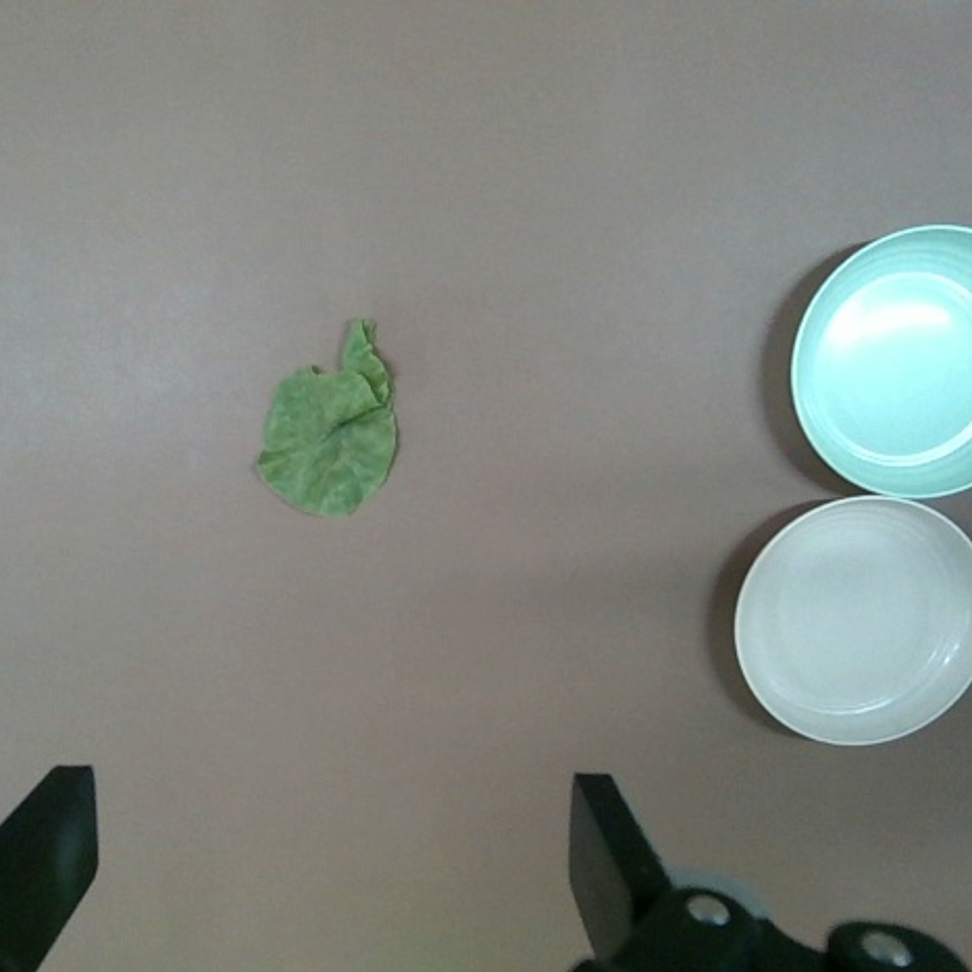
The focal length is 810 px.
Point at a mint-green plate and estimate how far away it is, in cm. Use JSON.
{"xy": [916, 365], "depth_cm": 60.7}
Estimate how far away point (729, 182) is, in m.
0.598
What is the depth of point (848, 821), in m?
0.663
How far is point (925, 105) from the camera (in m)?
0.589
